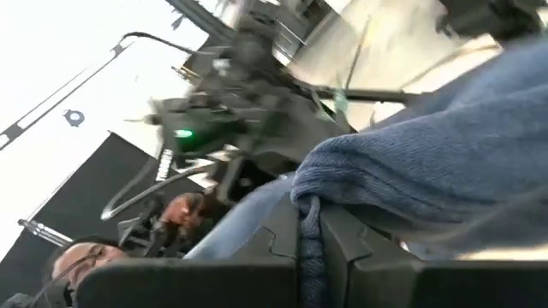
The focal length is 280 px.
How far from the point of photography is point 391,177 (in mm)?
99

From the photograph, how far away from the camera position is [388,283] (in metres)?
0.04

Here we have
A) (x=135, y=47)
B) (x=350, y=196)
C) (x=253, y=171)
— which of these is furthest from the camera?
(x=135, y=47)

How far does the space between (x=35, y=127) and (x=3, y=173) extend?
0.42 meters

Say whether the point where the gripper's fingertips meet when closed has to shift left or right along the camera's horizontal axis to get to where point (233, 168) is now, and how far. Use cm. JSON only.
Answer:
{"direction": "left", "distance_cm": 4.7}

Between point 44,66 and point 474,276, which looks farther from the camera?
point 44,66

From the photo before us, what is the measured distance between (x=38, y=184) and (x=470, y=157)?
2723 mm

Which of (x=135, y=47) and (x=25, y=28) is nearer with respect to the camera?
(x=25, y=28)

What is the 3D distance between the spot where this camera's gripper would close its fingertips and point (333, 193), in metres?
0.02

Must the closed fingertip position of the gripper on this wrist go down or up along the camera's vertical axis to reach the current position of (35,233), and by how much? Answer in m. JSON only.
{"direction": "down", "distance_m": 0.463}

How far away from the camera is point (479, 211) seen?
0.342ft

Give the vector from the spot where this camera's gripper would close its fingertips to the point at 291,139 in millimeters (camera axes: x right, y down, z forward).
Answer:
(2, -31, 97)

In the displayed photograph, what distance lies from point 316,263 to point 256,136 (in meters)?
0.14

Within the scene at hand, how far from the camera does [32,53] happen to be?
229.8cm

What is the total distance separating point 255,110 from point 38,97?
294.5 centimetres

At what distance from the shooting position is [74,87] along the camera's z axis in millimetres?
2461

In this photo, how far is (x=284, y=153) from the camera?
0.653 ft

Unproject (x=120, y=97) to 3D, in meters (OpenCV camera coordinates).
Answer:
(-1.453, -0.545, 2.585)

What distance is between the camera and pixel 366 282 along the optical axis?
0.05 meters

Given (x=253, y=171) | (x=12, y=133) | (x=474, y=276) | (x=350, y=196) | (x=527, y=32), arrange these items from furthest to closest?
(x=12, y=133) > (x=527, y=32) > (x=253, y=171) > (x=350, y=196) > (x=474, y=276)

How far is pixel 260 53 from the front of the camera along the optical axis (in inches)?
11.32

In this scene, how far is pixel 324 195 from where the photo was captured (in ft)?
0.31

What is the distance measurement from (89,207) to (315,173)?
2210 mm

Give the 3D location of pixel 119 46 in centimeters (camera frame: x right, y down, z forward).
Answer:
(-158.3, -111.4, 279.5)

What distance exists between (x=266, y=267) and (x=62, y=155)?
9.147 feet

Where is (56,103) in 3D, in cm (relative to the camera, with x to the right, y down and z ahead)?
(-188.6, -44.9, 236.2)

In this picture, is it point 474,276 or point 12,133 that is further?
point 12,133
